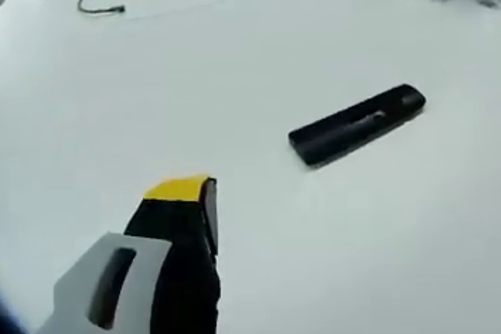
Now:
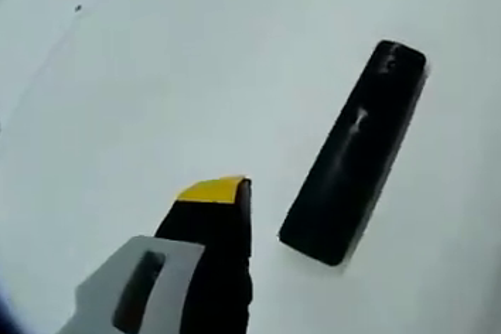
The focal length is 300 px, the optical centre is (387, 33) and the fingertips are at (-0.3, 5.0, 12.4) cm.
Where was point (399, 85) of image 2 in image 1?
[403, 105]
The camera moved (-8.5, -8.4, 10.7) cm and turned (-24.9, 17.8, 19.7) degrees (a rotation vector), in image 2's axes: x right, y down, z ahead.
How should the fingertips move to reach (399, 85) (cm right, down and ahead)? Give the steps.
Match in image 1: (403, 105)
Lens distortion: small
Without the rotation = (403, 105) rotated by (24.9, -17.8, -19.7) degrees = (310, -19)
Disparity in y = -19 − 85 = -104 px
Pixels from centre = -19 − 33 = -52 px
Depth = (focal length × move down − pixels from centre × move ahead) ÷ disparity = (300 × (-8.4) − (-52) × 10.7) ÷ (-104) = (-2520 − (-556.4)) ÷ (-104) = -1963.6 ÷ (-104) = 18.9 cm
Right of the camera = (x − centre x) × depth ÷ focal length = (399 − 387) × 18.9 ÷ 300 = 0.8 cm
Down from the camera = (y − centre y) × depth ÷ focal length = (85 − 33) × 18.9 ÷ 300 = 3.3 cm
Offset = (right, down, depth) − fingertips = (0.8, 3.3, 18.9) − (-0.3, 5.0, 12.4) = (1.1, -1.7, 6.5) cm
Would closing now pinch that exact spot? no
